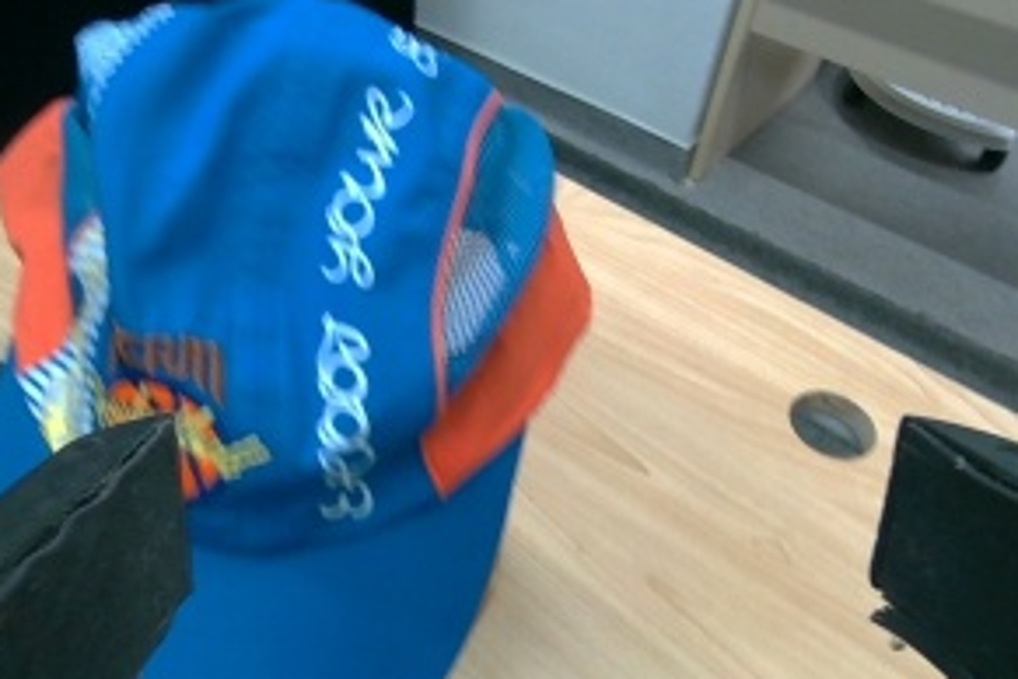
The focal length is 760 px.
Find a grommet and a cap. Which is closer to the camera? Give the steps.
Grommet: at (834, 425), depth ≈ 44.0 cm
Cap: at (302, 327), depth ≈ 17.5 cm
Comparison: 17.5 < 44.0
Closer: cap
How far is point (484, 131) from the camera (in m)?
0.20
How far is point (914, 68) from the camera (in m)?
1.23
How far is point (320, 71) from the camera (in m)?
0.17
